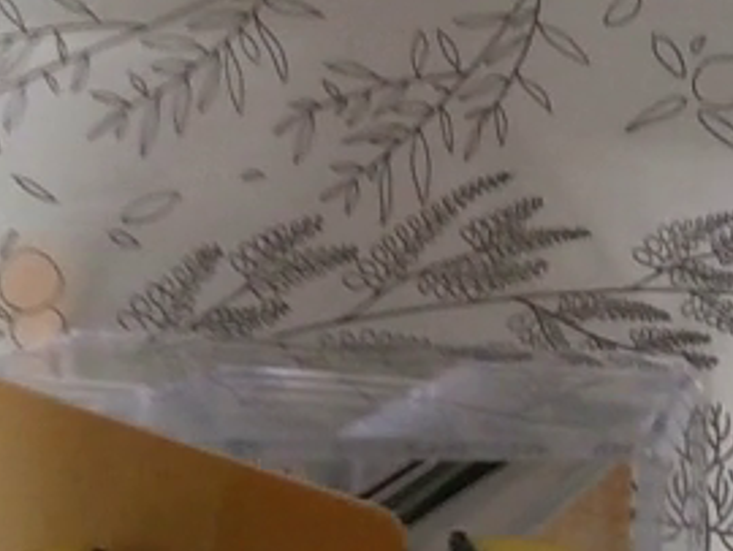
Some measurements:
### In terms of distance to the camera, which is greater: the tan card at (126, 514) or the spot at pixel (367, 77)?
the spot at pixel (367, 77)

### If you measured from the camera, would the spot at pixel (82, 446) or the spot at pixel (509, 215) be closer?
the spot at pixel (82, 446)

### How far away does the spot at pixel (503, 194) sit from the point where this was shot, in inches? Round it.
around 6in

### Distance of the spot at pixel (473, 218) relative to the tan card at (126, 514), in inches? Round it.
around 3in

### I want to know how far the spot at pixel (118, 275) is from the camera. (Unit: inches) Round it.
around 6in

### Along the viewing direction, how far away is the spot at pixel (473, 218), in inches? Round it.
around 6in

